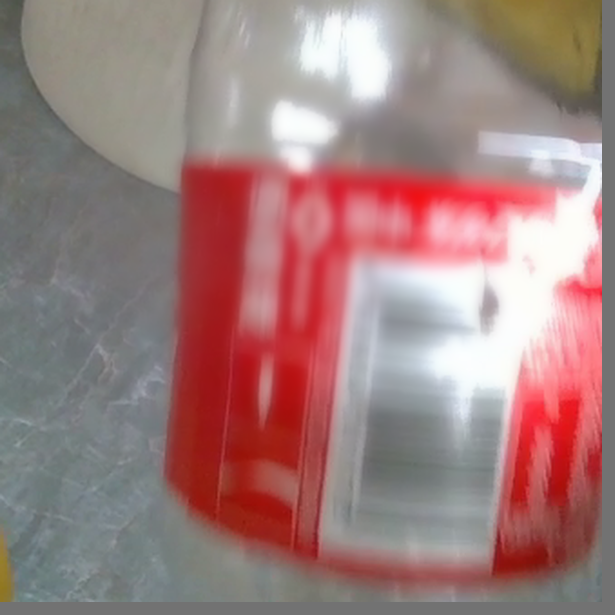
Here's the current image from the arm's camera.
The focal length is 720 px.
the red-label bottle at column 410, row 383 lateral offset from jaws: 0.006 metres right
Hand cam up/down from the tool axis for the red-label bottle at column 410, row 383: Up
